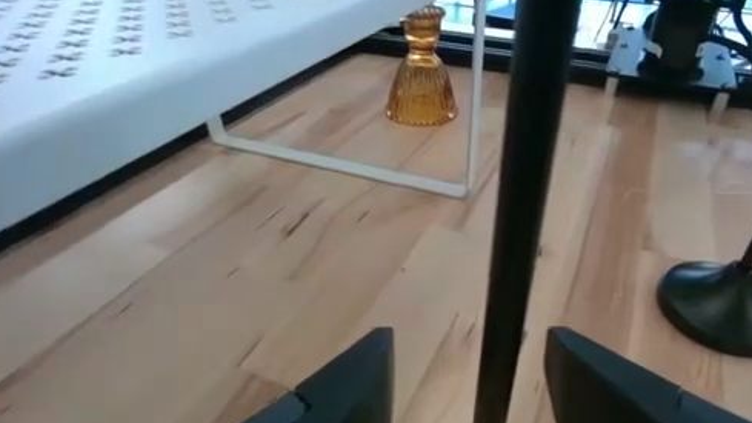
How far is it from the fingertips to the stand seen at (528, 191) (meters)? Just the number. 0.058
